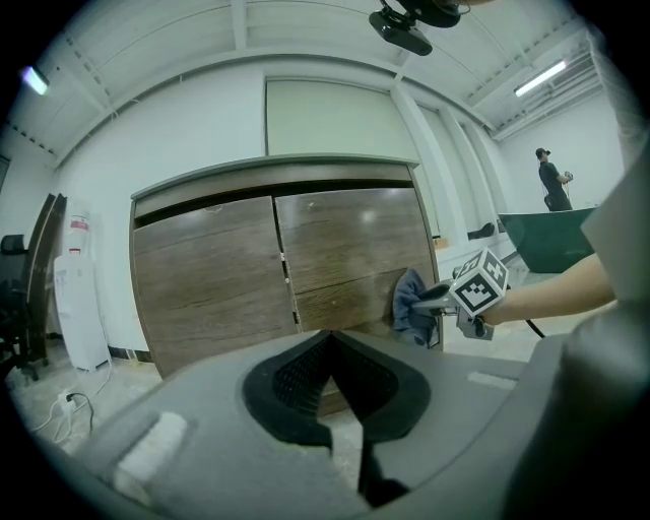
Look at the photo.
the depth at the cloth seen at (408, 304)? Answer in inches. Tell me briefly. I'd estimate 12.3 inches.
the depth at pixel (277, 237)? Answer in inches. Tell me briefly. I'd estimate 11.5 inches.
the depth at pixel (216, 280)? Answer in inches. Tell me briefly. I'd estimate 10.2 inches.
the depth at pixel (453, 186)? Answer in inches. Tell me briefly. I'd estimate 46.4 inches.
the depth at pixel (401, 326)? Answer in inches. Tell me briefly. I'd estimate 12.1 inches.
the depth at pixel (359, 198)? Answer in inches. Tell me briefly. I'd estimate 13.1 inches.
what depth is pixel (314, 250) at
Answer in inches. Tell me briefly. Around 12.0 inches.
